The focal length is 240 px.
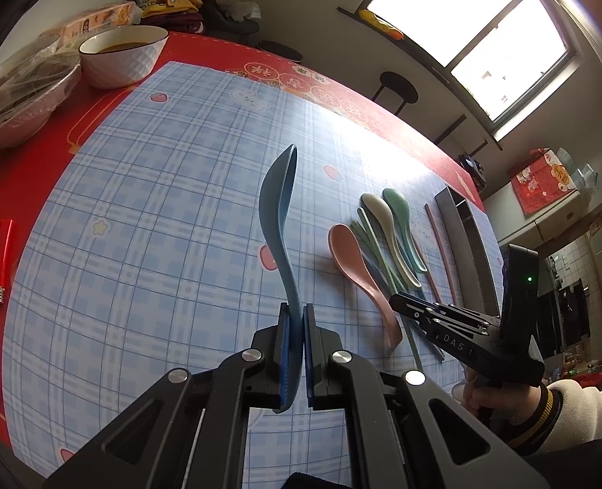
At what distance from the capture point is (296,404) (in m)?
0.166

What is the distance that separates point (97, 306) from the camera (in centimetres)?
12.8

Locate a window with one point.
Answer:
(484, 48)

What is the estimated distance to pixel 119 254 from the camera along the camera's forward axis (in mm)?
153

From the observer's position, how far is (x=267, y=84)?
1.200ft

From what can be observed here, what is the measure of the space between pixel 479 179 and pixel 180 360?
65.07 inches

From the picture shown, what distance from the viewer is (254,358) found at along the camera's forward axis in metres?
0.076

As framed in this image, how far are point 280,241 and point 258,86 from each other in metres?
0.366

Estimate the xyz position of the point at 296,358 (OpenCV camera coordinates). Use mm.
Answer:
(-2, 55, 106)

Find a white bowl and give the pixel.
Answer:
(122, 60)

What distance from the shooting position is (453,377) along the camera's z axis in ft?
0.848

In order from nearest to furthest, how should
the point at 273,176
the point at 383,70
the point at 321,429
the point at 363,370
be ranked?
the point at 363,370 → the point at 273,176 → the point at 321,429 → the point at 383,70

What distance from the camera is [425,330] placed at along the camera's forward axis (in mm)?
180

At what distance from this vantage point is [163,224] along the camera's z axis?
18.2cm

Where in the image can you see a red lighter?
(4, 258)

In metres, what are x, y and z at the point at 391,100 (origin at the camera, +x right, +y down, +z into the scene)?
(0.534, -0.839, 1.147)

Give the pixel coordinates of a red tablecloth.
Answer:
(204, 48)

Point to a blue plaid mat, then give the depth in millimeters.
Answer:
(142, 223), 173 millimeters

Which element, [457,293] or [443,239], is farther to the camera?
[443,239]

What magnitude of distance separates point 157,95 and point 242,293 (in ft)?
0.968

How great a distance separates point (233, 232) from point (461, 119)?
1723 millimetres

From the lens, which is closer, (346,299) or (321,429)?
(321,429)
